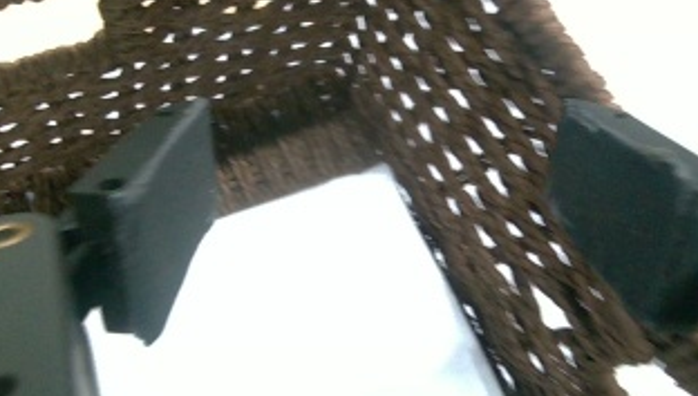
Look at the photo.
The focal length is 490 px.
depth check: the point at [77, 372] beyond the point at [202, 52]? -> no
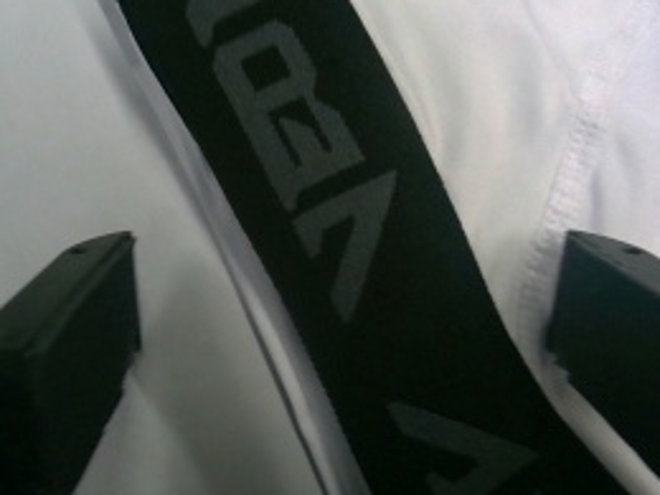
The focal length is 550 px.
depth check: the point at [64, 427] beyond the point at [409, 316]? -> no
